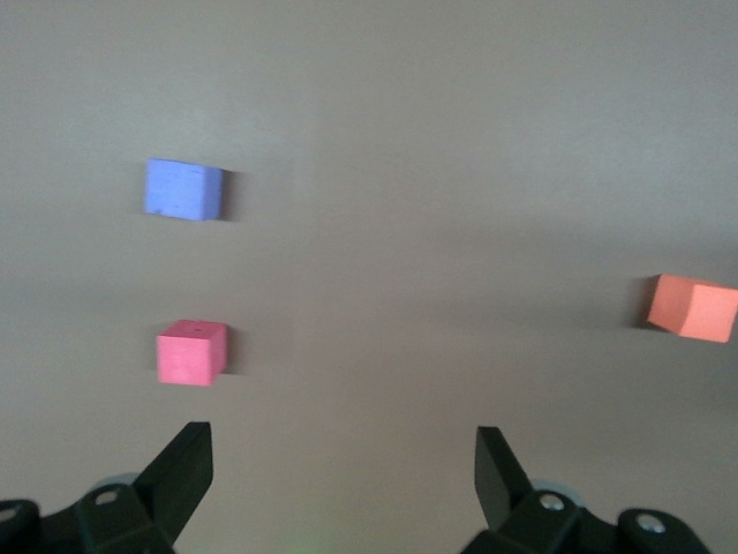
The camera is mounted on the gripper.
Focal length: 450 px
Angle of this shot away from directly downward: 12°
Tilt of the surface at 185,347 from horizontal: 1°
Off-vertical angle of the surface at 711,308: 87°
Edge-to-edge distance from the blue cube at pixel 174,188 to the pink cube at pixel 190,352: 5.1 inches
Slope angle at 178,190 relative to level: 1°
